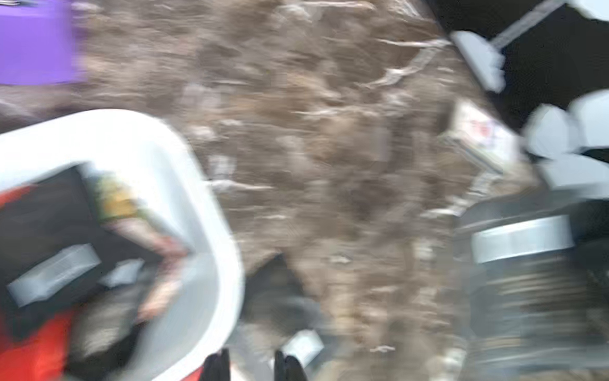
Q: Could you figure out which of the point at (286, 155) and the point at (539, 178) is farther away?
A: The point at (539, 178) is deeper.
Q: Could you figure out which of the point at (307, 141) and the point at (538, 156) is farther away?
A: The point at (538, 156) is deeper.
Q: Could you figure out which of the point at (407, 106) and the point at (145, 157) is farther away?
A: The point at (407, 106) is deeper.
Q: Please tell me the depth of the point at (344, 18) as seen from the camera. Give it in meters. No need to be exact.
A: 0.45 metres or so.
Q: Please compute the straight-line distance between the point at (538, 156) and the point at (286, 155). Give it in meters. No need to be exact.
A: About 0.43 metres, straight-line.
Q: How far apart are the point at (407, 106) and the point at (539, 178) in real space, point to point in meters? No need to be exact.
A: Roughly 0.20 metres.
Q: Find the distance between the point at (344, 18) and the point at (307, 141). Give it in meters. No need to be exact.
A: It comes to 0.19 metres.
